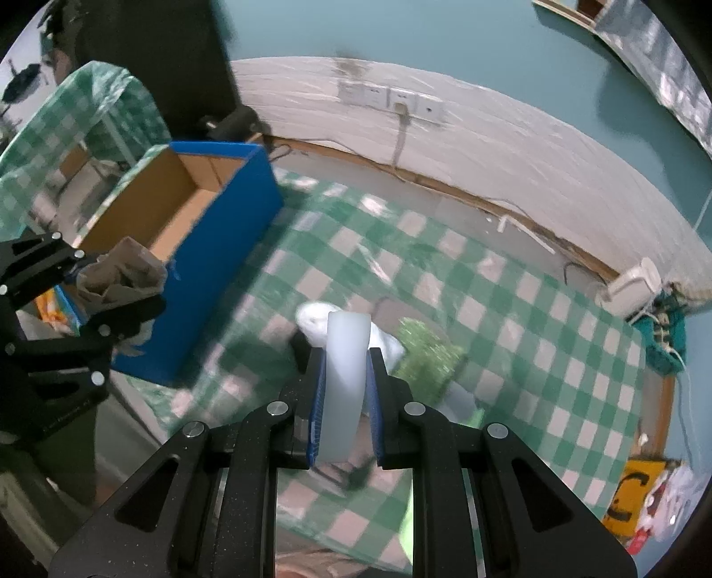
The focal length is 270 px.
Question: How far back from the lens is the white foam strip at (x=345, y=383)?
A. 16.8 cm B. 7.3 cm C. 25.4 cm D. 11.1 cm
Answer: D

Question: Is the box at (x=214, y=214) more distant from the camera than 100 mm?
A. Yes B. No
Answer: A

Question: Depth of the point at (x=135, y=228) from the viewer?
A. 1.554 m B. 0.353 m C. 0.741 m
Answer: B

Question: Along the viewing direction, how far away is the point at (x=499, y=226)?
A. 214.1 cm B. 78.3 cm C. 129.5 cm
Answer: B

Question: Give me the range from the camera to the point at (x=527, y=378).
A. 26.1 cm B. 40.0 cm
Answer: A

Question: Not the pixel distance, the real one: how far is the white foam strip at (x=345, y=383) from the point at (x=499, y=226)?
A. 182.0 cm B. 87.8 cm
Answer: B

